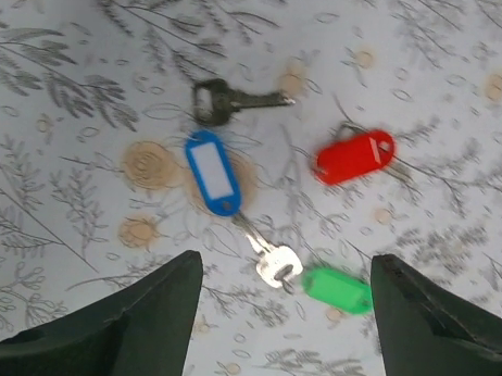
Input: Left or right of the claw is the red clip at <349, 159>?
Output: right
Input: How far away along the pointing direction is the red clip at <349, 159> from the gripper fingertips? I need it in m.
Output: 0.089
